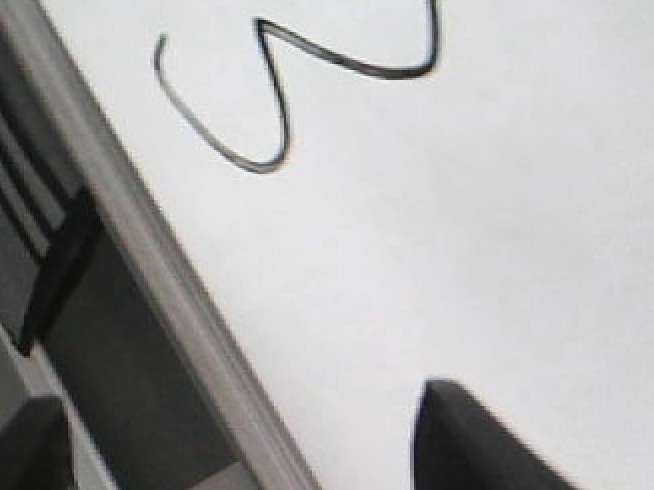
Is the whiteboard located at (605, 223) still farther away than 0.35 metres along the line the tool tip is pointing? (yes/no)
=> no
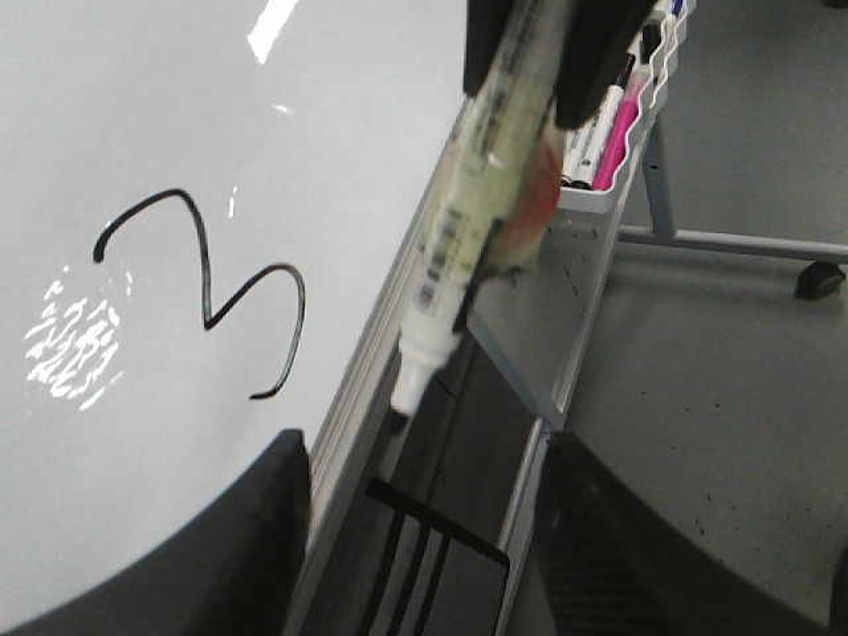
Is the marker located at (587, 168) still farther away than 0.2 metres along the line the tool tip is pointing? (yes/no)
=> yes
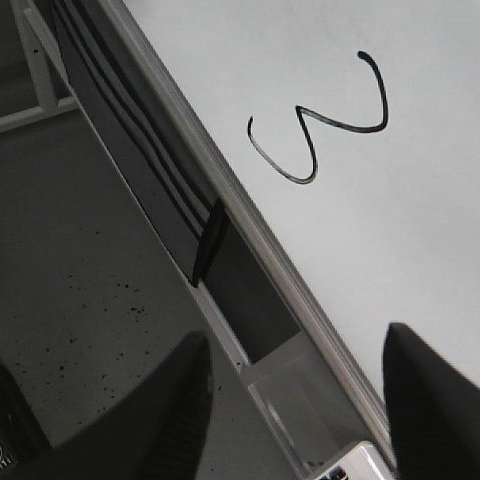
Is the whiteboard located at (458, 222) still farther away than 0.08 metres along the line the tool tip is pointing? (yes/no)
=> yes
